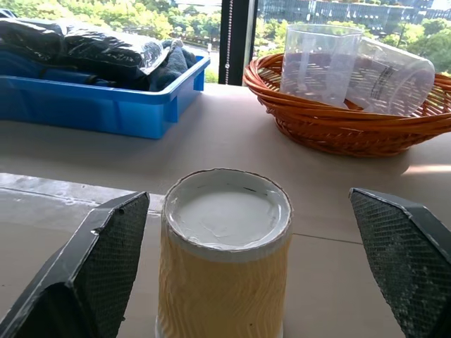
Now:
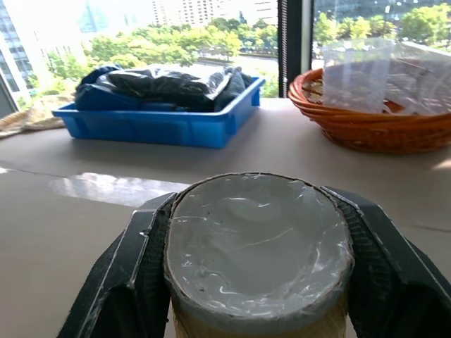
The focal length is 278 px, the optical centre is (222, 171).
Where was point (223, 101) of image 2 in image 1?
[159, 79]
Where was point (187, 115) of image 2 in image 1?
[112, 91]
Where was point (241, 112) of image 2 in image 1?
[183, 95]
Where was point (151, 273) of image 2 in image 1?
on the gripper
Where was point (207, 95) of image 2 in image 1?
[141, 68]
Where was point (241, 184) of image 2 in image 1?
moved
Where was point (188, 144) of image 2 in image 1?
[113, 130]
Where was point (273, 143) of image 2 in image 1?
[223, 136]
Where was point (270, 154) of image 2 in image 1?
[222, 150]
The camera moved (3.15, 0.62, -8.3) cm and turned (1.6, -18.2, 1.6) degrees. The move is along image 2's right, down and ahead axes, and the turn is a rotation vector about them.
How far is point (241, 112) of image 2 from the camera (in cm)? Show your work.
In image 1: (183, 95)
Lens distortion: small
Corrected for the turn = (183, 95) rotated by (-1.6, 18.2, -1.6) degrees = (270, 103)
Disparity in x = 270 - 241 = 29 px
Pixels from centre = 270 - 222 = 48 px
Depth = (focal length * move right - pixels from centre * move ahead) / disparity = (278 * 3.15 - 48 * (-8.3)) / 29 = (875.7 - (-398.4)) / 29 = 1274.1 / 29 = 43.9 cm
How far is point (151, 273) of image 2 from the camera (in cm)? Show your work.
In image 1: it moves with the camera, so can't triangulate
Depth by eye ~ 6.3 cm
